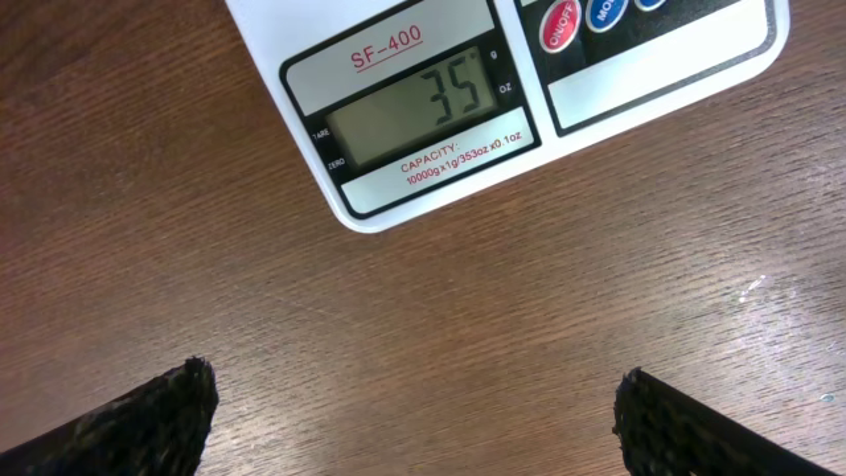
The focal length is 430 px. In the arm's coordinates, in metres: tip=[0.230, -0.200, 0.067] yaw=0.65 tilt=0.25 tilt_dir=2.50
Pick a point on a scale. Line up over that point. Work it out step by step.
Scale: at (439, 93)
Going straight down, the gripper lands at: (434, 282)
Error right in the picture: about 0.000 m
Error up in the picture: about 0.070 m
Picture right, in the arm's axes = (cos(yaw), sin(yaw)) = (cos(0.65), sin(0.65)) = (0.796, 0.605)
Picture up, in the arm's axes = (-sin(yaw), cos(yaw)) = (-0.605, 0.796)
Move = error right * picture right + error up * picture up = 0.000 * (0.796, 0.605) + 0.070 * (-0.605, 0.796) = (-0.042, 0.056) m
New position = tip + move = (0.230, -0.200) + (-0.042, 0.056) = (0.188, -0.144) m
Distance to move = sqrt((-0.042)^2 + 0.056^2) = 0.070 m
Lined up already (within 0.02 m)? 0.070 >= 0.02, so no
